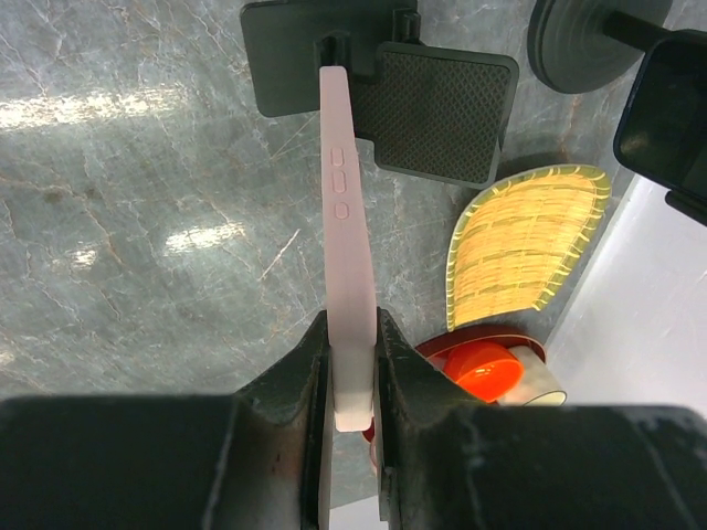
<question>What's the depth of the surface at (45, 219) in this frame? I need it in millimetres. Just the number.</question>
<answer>314</answer>
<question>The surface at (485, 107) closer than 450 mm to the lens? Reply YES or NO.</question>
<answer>YES</answer>
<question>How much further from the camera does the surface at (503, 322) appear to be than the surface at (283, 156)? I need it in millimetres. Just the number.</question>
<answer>258</answer>
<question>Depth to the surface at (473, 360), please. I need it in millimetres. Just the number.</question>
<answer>540</answer>
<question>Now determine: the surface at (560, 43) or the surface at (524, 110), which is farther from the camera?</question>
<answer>surface at (524, 110)</answer>
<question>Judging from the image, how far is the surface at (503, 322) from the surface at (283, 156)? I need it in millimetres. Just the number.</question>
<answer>398</answer>
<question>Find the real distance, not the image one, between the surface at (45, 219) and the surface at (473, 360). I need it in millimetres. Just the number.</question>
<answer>461</answer>
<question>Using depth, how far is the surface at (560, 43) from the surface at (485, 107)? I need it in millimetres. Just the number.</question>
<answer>175</answer>
